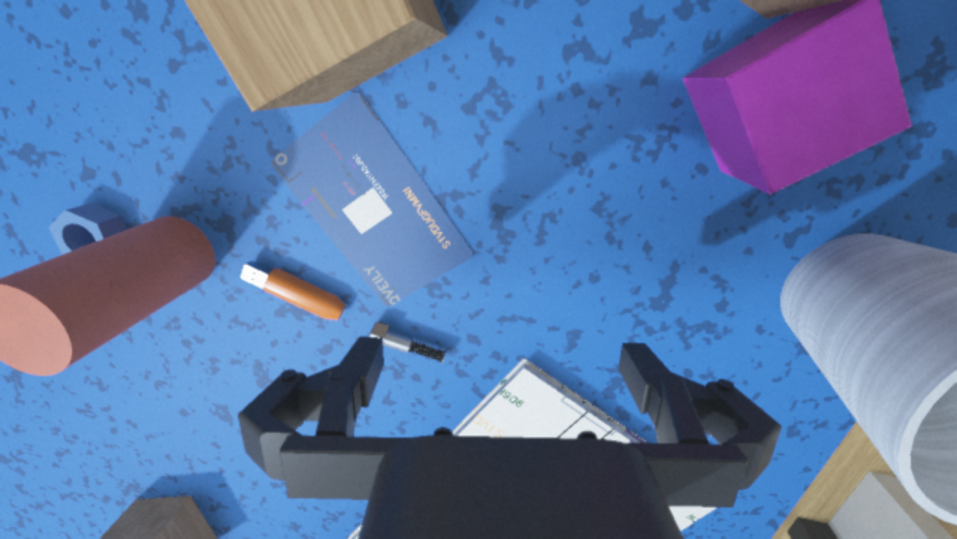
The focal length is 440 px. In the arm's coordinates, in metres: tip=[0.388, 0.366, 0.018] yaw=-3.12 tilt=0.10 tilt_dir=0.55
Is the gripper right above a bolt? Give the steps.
Bolt: pixel (405, 343)
Spot straight below the gripper: (507, 290)
Error right in the picture ≈ -0.049 m
Error up in the picture ≈ -0.028 m
Picture right, in the arm's axes = (cos(yaw), sin(yaw)) = (cos(-3.12), sin(-3.12)) = (-1.000, -0.022)
Picture up, in the arm's axes = (-sin(yaw), cos(yaw)) = (0.022, -1.000)
Move = error right × picture right + error up × picture up = -0.049 × (-1.000, -0.022) + (-0.028) × (0.022, -1.000) = (0.048, 0.029) m
Goal = tip + move = (0.388, 0.366) + (0.048, 0.029) = (0.436, 0.395) m
Distance to move = √(0.048² + 0.029²) = 0.056 m
Lined up (within 0.02 m)? 0.056 ≥ 0.02, so no
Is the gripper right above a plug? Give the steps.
Plug: pixel (293, 291)
Spot straight below the gripper: (507, 290)
Error right in the picture ≈ -0.101 m
Error up in the picture ≈ -0.002 m
Picture right, in the arm's axes = (cos(yaw), sin(yaw)) = (cos(-3.12), sin(-3.12)) = (-1.000, -0.022)
Picture up, in the arm's axes = (-sin(yaw), cos(yaw)) = (0.022, -1.000)
Move = error right × picture right + error up × picture up = -0.101 × (-1.000, -0.022) + (-0.002) × (0.022, -1.000) = (0.101, 0.004) m
Goal = tip + move = (0.388, 0.366) + (0.101, 0.004) = (0.489, 0.370) m
Distance to move = √(0.101² + 0.004²) = 0.101 m
Lined up (within 0.02 m)? 0.101 ≥ 0.02, so no
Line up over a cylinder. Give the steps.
Cylinder: pixel (97, 292)
Spot straight below the gripper: (507, 290)
Error right in the picture ≈ -0.148 m
Error up in the picture ≈ 0.019 m
Picture right, in the arm's axes = (cos(yaw), sin(yaw)) = (cos(-3.12), sin(-3.12)) = (-1.000, -0.022)
Picture up, in the arm's axes = (-sin(yaw), cos(yaw)) = (0.022, -1.000)
Move = error right × picture right + error up × picture up = -0.148 × (-1.000, -0.022) + 0.019 × (0.022, -1.000) = (0.148, -0.016) m
Goal = tip + move = (0.388, 0.366) + (0.148, -0.016) = (0.536, 0.350) m
Distance to move = √(0.148² + (-0.016)²) = 0.149 m
Lined up before the move (within 0.02 m)? 0.149 ≥ 0.02, so no
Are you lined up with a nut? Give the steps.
Nut: pixel (88, 217)
Spot straight below the gripper: (507, 290)
Error right in the picture ≈ -0.194 m
Error up in the picture ≈ 0.030 m
Picture right, in the arm's axes = (cos(yaw), sin(yaw)) = (cos(-3.12), sin(-3.12)) = (-1.000, -0.022)
Picture up, in the arm's axes = (-sin(yaw), cos(yaw)) = (0.022, -1.000)
Move = error right × picture right + error up × picture up = -0.194 × (-1.000, -0.022) + 0.030 × (0.022, -1.000) = (0.195, -0.026) m
Goal = tip + move = (0.388, 0.366) + (0.195, -0.026) = (0.583, 0.340) m
Distance to move = √(0.195² + (-0.026)²) = 0.197 m
Lined up (within 0.02 m)? 0.197 ≥ 0.02, so no
